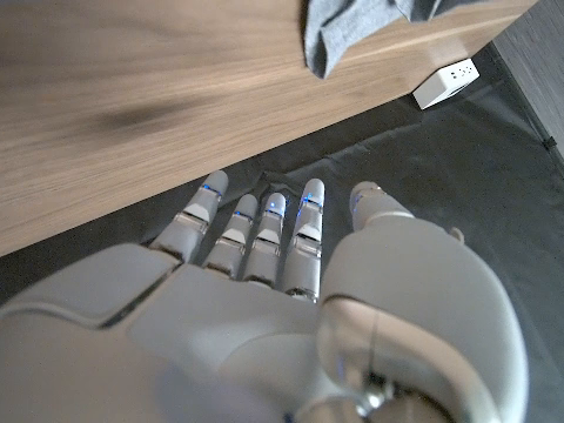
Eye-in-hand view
Please report how much more distance separates the camera from the point at [559, 46] than from the white box seen at [448, 80]. (Unit: cm)

Around 72.8 centimetres, I think.

Please report how much more distance separates the camera from the point at [92, 221] than from the point at [304, 60]. (Unit: cm)

Around 6.3 centimetres, I think.

Please report how much more distance separates the camera from the shorts seen at [363, 24] than from the point at [73, 108]. (Unit: cm)

Around 6.8 centimetres, I think.

Please report how much more distance separates the camera from the point at [440, 149] than from the point at [67, 123]. (Unit: cm)

Around 40.1 centimetres, I think.

